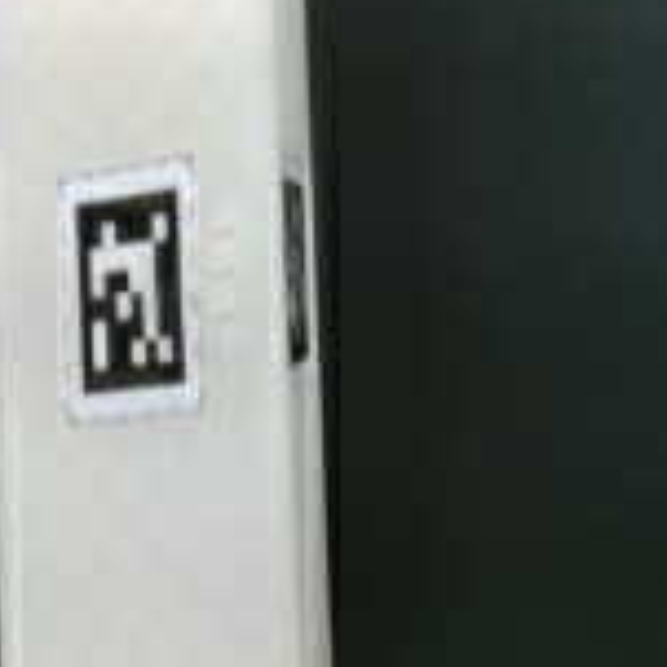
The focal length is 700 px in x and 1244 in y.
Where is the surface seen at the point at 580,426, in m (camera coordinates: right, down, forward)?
(0.047, 0.010, 0.139)

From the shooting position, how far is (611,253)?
13.7 centimetres

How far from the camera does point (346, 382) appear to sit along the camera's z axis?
147 millimetres

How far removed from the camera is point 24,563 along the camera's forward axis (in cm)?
12.7

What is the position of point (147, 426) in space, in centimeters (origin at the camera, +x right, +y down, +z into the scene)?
(-3.3, 0.9, 12.2)

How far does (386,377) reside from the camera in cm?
14.5

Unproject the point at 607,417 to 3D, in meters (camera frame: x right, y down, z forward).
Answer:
(0.052, 0.009, 0.139)

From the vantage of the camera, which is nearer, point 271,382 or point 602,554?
point 271,382

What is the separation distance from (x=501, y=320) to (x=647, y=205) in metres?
0.029

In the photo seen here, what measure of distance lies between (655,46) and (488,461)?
0.054 m

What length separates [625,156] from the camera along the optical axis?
136 millimetres

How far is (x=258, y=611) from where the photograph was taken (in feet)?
0.394

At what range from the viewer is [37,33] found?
12.4cm

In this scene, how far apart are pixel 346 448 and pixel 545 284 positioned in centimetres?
4.3

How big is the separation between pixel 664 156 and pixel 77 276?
10.9 cm

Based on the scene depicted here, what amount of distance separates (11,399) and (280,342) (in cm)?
5.2

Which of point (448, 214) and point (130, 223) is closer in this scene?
point (130, 223)

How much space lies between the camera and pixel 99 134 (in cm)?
12.2

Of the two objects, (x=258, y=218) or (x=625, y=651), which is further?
(x=625, y=651)

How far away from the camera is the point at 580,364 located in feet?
0.456

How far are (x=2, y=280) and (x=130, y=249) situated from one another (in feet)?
0.085
